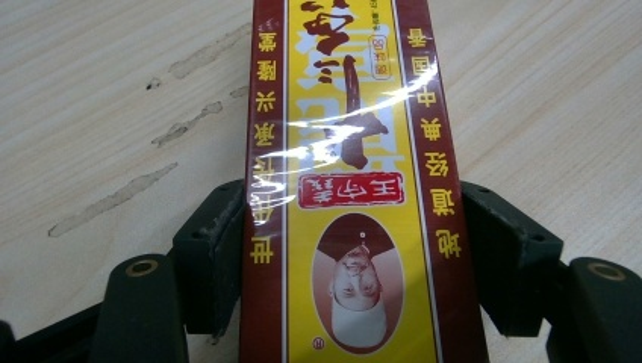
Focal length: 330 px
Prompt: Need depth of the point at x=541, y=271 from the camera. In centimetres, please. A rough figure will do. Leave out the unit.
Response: 6

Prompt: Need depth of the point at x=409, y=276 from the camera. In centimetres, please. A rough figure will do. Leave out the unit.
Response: 7

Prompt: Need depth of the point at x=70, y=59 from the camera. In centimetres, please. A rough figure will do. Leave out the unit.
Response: 13

